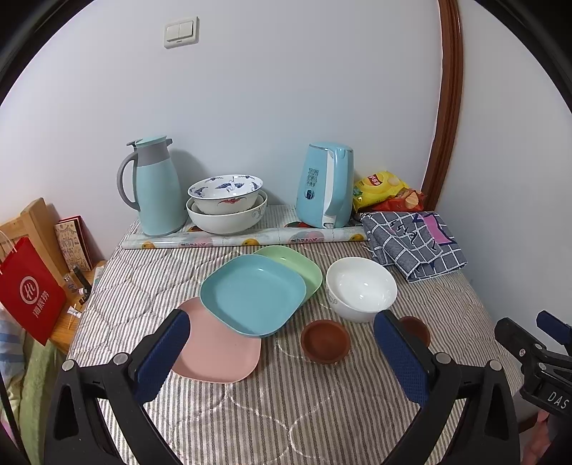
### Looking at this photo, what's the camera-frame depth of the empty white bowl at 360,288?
0.380 m

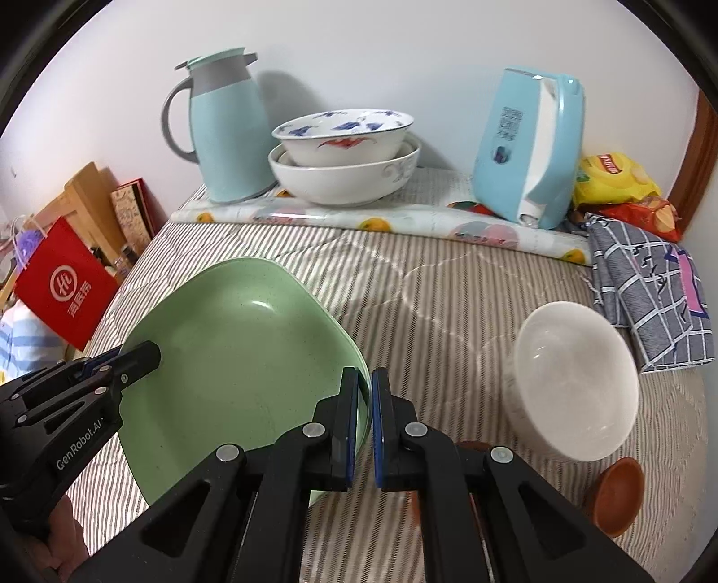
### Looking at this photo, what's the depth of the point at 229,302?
0.169 m

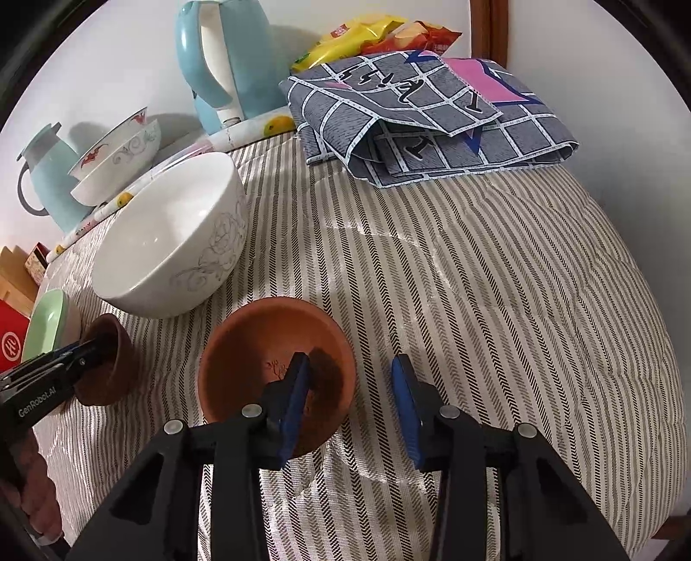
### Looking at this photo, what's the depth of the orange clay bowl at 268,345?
0.121 m

